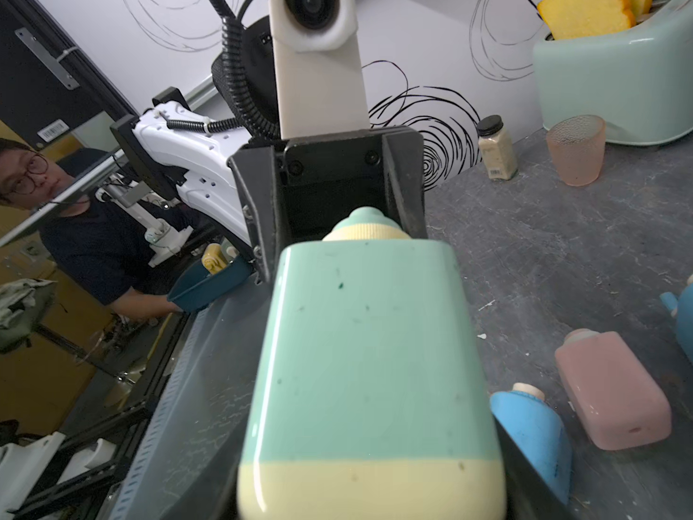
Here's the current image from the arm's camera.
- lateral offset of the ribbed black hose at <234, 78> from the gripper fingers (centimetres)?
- 9.0 cm left.
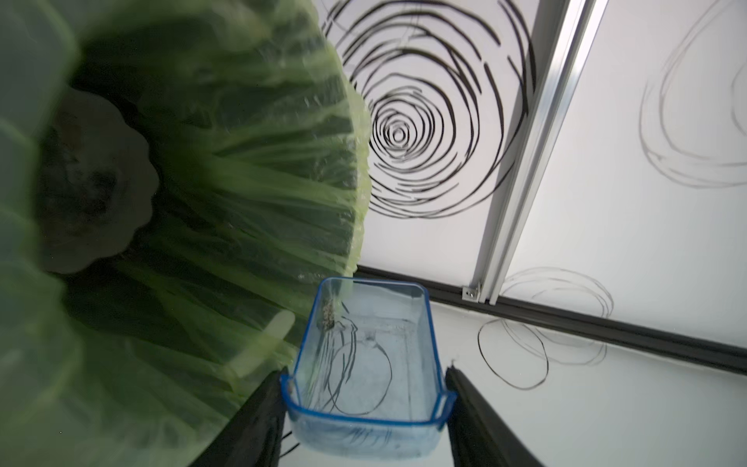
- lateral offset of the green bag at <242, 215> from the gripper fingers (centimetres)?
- 11.5 cm left.
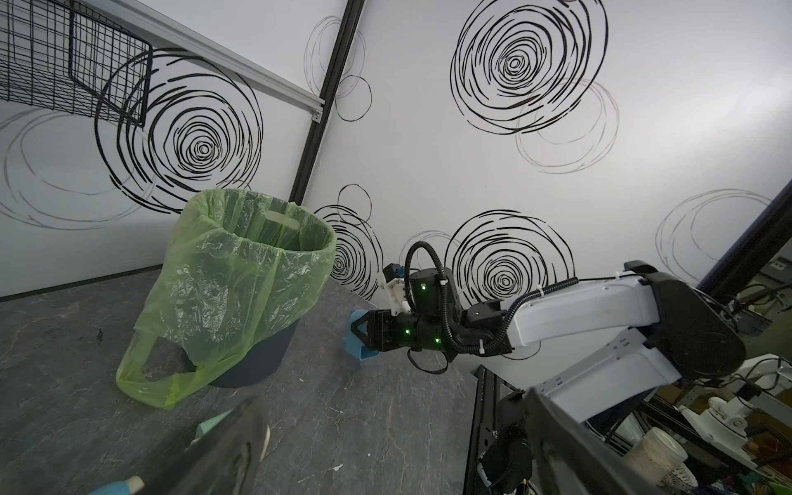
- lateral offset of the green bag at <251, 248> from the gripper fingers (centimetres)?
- 16.9 cm left.
